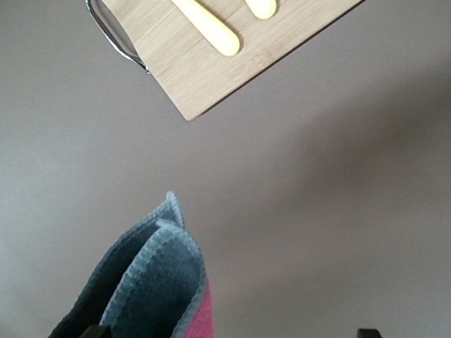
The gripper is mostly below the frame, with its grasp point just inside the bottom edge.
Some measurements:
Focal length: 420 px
(1) What planar nudge makes the fingers point straight at the cloth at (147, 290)?
Solution: Slide 4.0 centimeters to the left and 1.2 centimeters up.
(2) What's the approach-axis offset to the cloth from the fingertips?
Solution: Around 1.9 centimeters forward.
